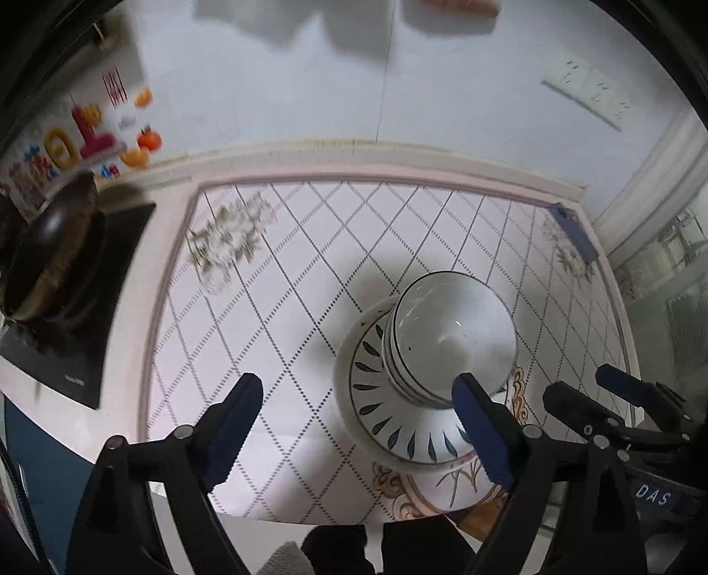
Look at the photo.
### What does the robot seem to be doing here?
It seems to be handling or stacking bowls and plates on a kitchen counter.

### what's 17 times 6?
102

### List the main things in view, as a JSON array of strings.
["stacked white bowls", "plates", "patterned mat", "dark pan", "black cooktop", "wall stickers", "wall outlets", "gripper fingers"]

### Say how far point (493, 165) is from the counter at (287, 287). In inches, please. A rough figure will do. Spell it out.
eighteen inches

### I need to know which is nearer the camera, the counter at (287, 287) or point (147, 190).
the counter at (287, 287)

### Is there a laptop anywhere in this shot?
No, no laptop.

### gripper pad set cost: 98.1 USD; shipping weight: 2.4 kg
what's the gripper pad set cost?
The gripper pad set costs 98.1 USD.

